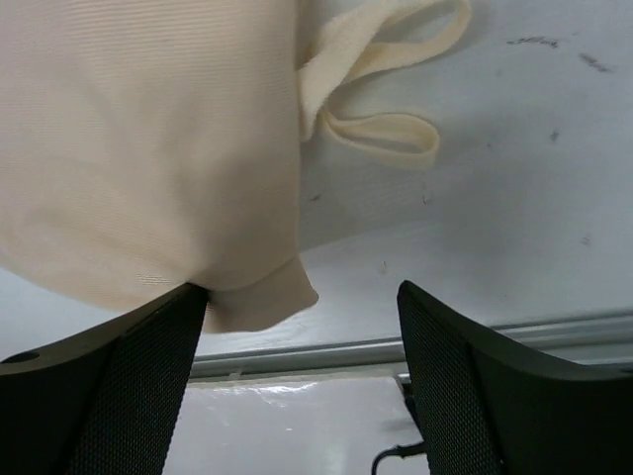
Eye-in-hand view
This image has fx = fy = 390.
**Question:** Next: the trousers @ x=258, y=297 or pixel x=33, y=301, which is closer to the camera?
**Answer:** trousers @ x=258, y=297

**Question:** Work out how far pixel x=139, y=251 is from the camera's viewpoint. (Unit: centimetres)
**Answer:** 16.4

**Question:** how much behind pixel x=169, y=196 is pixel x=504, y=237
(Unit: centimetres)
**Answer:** 3.1

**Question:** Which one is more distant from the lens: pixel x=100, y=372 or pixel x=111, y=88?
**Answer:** pixel x=111, y=88

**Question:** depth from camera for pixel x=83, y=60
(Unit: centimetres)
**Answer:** 14.3

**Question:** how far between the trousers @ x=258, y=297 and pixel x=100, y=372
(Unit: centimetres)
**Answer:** 7.9

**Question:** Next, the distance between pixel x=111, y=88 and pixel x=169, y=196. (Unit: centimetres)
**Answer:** 4.5

